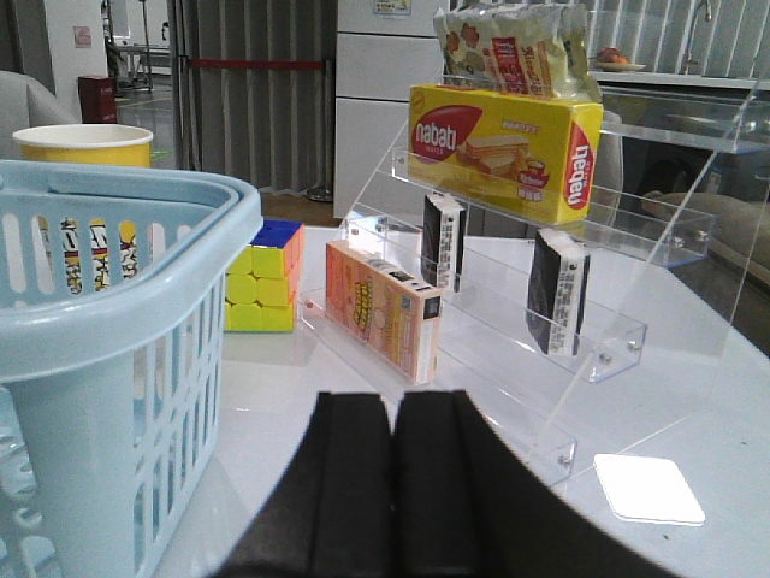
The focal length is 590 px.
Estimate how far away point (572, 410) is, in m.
0.488
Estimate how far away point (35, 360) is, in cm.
18.5
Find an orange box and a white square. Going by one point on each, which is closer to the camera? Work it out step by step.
Orange box: pixel (378, 306), depth ≈ 52.1 cm
White square: pixel (647, 489), depth ≈ 40.3 cm
Comparison: 40.3 < 52.1
Closer to the camera: white square
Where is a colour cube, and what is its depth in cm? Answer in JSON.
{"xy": [265, 278], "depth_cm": 56.0}
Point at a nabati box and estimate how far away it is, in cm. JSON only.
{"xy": [507, 145], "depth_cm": 48.4}
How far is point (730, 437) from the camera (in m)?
0.463
